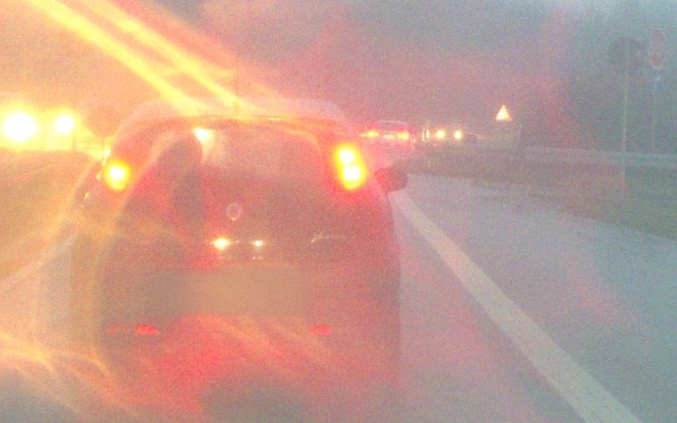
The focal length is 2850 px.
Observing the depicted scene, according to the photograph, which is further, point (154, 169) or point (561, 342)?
point (561, 342)

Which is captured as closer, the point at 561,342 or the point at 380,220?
the point at 380,220

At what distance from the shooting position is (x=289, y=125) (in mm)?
12985

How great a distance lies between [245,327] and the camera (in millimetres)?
12911

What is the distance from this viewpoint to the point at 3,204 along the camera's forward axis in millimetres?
12946

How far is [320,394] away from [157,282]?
35.1 inches

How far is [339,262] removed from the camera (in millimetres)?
12945

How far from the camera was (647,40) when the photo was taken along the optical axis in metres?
62.7

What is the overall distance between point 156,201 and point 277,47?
0.89m

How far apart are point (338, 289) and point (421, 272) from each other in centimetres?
39

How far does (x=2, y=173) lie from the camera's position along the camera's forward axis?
12.7 meters

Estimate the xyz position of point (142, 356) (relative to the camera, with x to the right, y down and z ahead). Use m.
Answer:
(-0.89, 0.65, 12.87)

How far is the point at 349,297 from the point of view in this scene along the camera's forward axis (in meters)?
12.9

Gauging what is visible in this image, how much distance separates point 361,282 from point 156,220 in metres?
0.97

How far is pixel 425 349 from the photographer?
1285 cm

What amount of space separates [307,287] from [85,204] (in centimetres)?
108

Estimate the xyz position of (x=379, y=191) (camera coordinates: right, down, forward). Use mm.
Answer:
(188, -91, 13234)

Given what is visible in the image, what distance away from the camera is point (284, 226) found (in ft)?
42.4

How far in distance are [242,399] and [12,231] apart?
129 centimetres

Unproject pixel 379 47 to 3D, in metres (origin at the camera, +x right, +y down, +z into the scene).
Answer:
(0.18, -0.74, 12.91)
